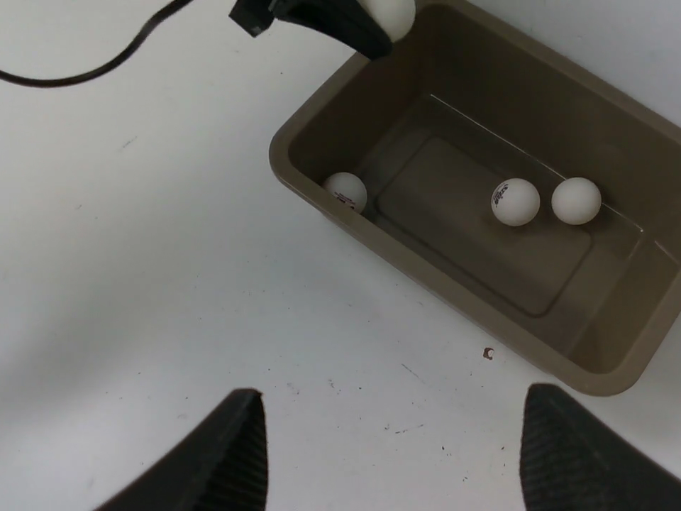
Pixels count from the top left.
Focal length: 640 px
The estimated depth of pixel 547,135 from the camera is 56 cm.
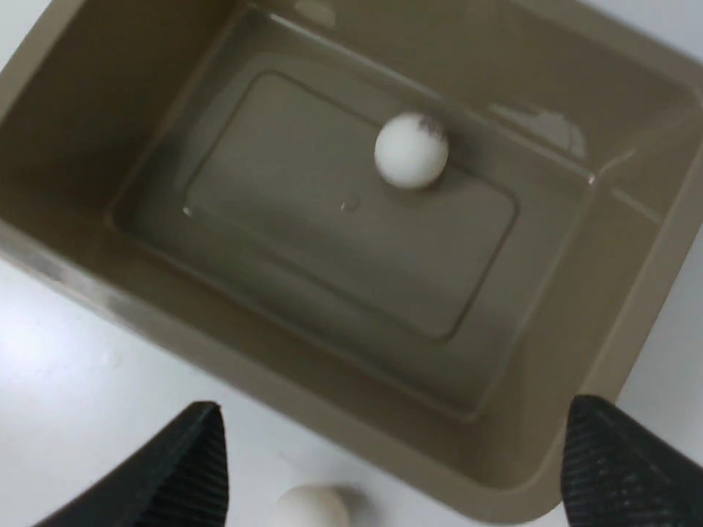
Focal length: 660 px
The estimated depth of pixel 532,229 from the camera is 38 cm.
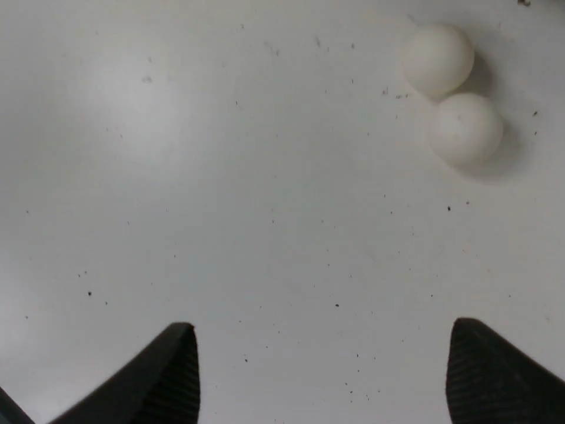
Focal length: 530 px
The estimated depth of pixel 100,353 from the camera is 33 cm.
